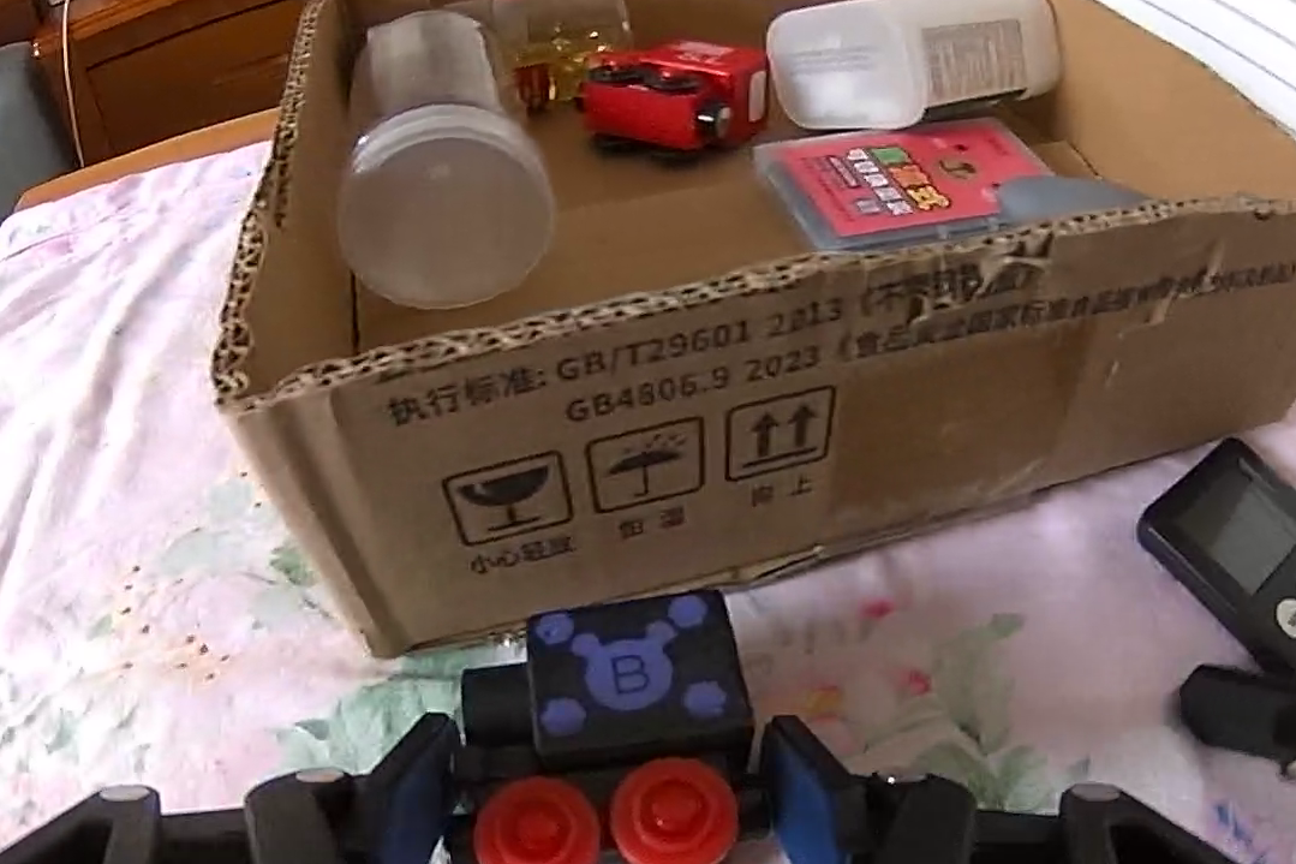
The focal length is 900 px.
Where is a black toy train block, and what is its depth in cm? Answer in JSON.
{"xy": [605, 764], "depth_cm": 13.5}
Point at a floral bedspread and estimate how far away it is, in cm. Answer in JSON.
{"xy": [78, 602], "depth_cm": 19.8}
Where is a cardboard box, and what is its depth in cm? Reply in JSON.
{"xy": [698, 395], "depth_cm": 14.3}
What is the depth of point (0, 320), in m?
0.282
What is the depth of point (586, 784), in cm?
13.4
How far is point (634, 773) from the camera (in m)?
0.126
